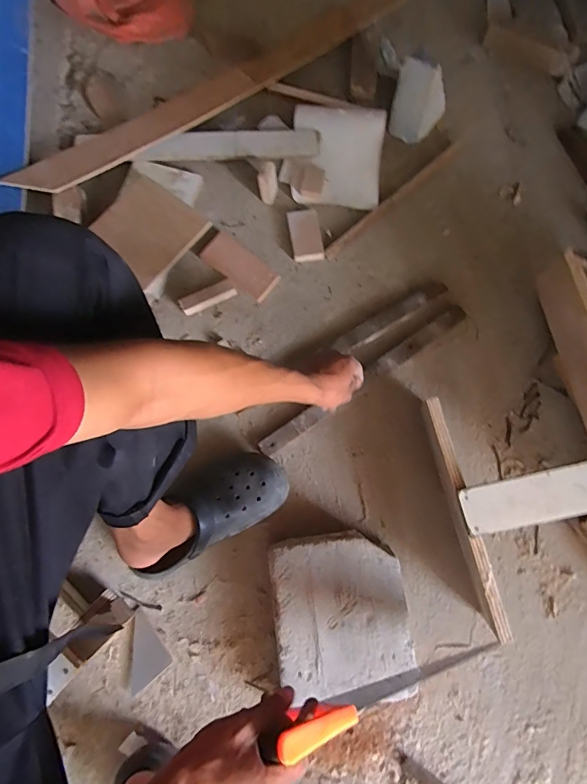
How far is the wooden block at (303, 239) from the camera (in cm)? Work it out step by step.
Edges: (301, 210), (309, 262)
Actual size ≈ 10.0 cm
Size in the image = sqrt((309 - 301)^2 + (262 - 210)^2) = 53 px
Focal length ≈ 420 px
Distance = focal length * actual size / size in the image = 420 * 10.0 / 53 = 79.2 cm
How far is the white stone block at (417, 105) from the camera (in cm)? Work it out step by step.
Edges: (426, 61), (407, 144)
Actual size ≈ 16.2 cm
Size in the image = sqrt((426 - 407)^2 + (144 - 61)^2) = 85 px
Distance = focal length * actual size / size in the image = 420 * 16.2 / 85 = 80.0 cm
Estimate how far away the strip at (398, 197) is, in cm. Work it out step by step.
Edges: (324, 256), (460, 144)
Actual size ≈ 34.1 cm
Size in the image = sqrt((460 - 324)^2 + (256 - 144)^2) = 176 px
Distance = focal length * actual size / size in the image = 420 * 34.1 / 176 = 81.4 cm
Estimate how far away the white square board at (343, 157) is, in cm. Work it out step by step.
Edges: (337, 108), (337, 206)
Actual size ≈ 19.0 cm
Size in the image = 206 - 108 = 98 px
Distance = focal length * actual size / size in the image = 420 * 19.0 / 98 = 81.4 cm
